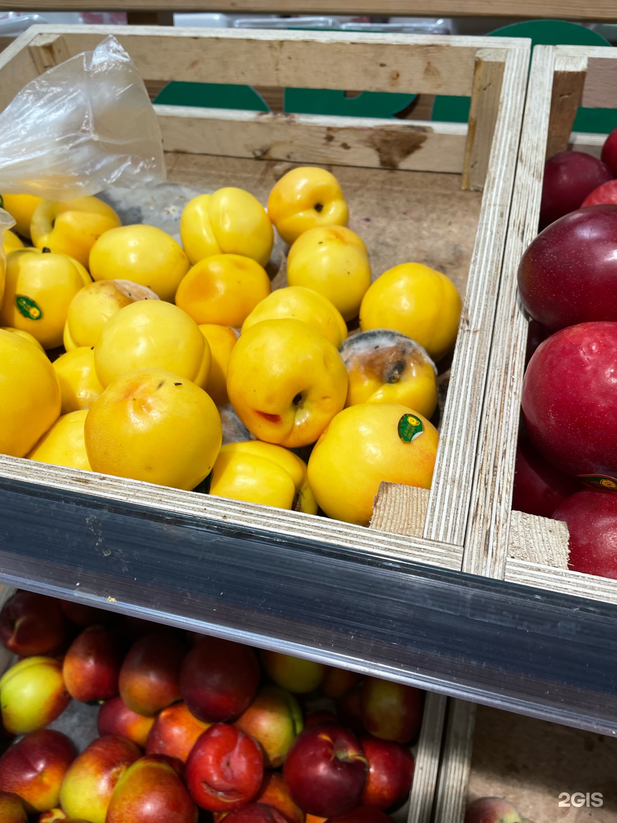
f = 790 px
1. Does the dark red glossy plum @ (219, 679) stretch wider than 40 mm? Return JSON.
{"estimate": true}
2. Looking at this photo, what's the depth of the dark red glossy plum @ (219, 679)? Give it in mm. Return JSON.
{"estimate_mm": 503}
